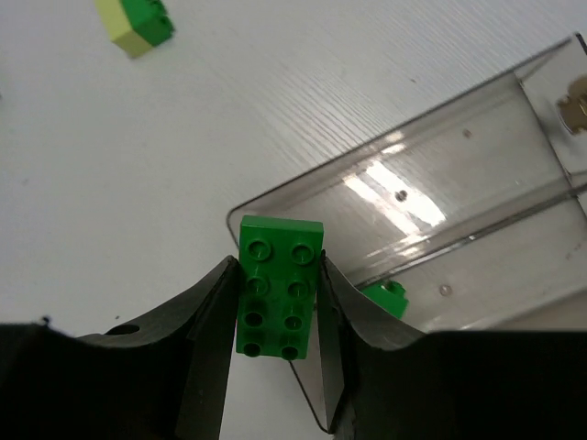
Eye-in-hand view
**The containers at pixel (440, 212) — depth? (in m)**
It's roughly 0.267 metres from the lens.

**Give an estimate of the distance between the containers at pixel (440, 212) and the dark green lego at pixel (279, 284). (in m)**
Roughly 0.173 metres in a straight line.

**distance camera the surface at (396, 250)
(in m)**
Roughly 0.273 metres from the viewpoint.

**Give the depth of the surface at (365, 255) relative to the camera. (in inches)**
The camera is 10.9 inches from the surface at (365, 255).

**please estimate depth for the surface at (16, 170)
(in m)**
The surface at (16, 170) sits about 0.324 metres away.

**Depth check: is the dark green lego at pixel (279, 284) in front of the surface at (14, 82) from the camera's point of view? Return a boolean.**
true

